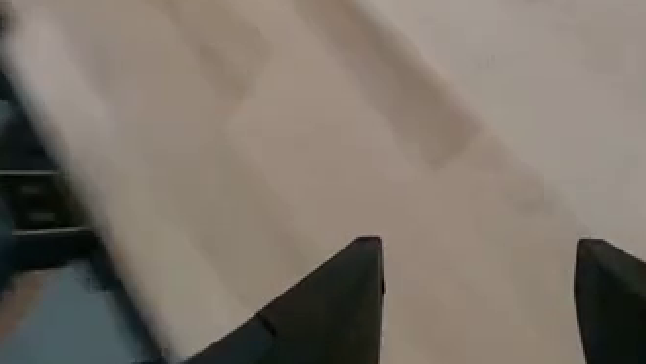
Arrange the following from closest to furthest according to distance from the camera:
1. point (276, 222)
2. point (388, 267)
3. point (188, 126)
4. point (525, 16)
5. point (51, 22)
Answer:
1. point (525, 16)
2. point (388, 267)
3. point (276, 222)
4. point (188, 126)
5. point (51, 22)

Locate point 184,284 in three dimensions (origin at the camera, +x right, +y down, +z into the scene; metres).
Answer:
(-0.065, 0.049, 0.324)

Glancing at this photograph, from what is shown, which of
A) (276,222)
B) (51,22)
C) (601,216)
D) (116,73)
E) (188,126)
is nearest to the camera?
(601,216)

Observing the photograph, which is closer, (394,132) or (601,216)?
(601,216)

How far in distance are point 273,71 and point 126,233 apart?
121 millimetres

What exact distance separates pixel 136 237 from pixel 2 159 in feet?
0.31

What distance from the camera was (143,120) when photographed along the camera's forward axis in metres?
0.35

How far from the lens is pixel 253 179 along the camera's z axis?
0.30 metres

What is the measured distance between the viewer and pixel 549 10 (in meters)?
0.23

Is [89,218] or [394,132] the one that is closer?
[394,132]

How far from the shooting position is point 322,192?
0.28 metres

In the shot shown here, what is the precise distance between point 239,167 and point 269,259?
47 mm

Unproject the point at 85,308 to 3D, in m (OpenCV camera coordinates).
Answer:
(-0.124, 0.066, 0.363)

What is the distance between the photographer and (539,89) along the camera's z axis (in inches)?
8.91

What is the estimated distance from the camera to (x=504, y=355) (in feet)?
0.75

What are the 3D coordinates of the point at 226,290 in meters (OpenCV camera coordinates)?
(-0.044, 0.050, 0.309)

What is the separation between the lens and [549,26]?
8.88 inches

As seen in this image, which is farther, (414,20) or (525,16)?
(414,20)

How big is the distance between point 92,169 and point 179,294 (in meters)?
0.10

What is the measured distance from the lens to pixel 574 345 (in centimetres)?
21.3

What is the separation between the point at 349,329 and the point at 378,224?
0.19 metres

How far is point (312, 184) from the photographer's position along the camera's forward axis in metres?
0.28

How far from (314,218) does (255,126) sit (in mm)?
56
